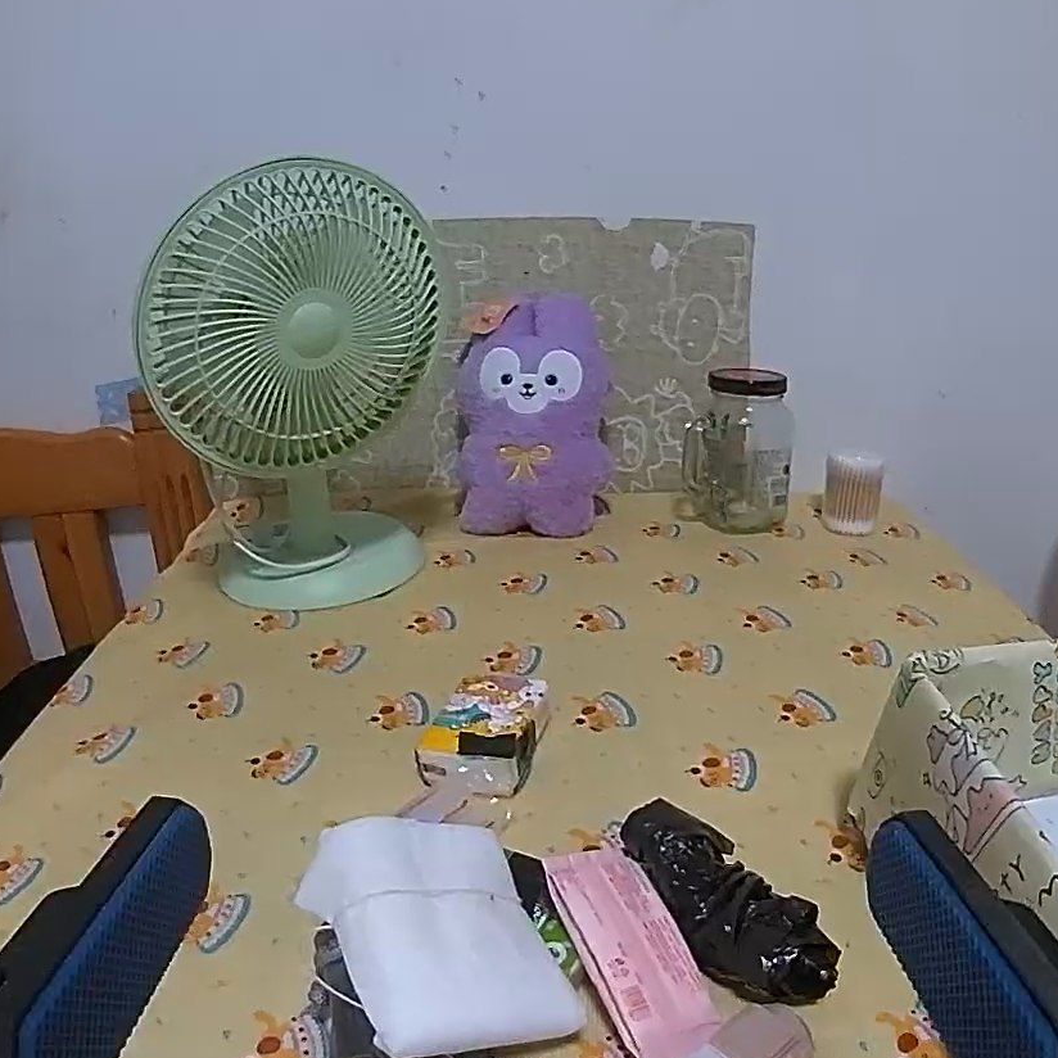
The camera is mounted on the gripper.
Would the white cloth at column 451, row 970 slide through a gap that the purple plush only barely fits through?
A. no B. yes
B
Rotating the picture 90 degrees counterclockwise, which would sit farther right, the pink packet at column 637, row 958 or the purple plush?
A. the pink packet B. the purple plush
A
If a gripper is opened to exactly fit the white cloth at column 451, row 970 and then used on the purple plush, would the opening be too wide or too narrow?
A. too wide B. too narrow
B
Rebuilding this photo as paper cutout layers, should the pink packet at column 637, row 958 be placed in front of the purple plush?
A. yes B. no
A
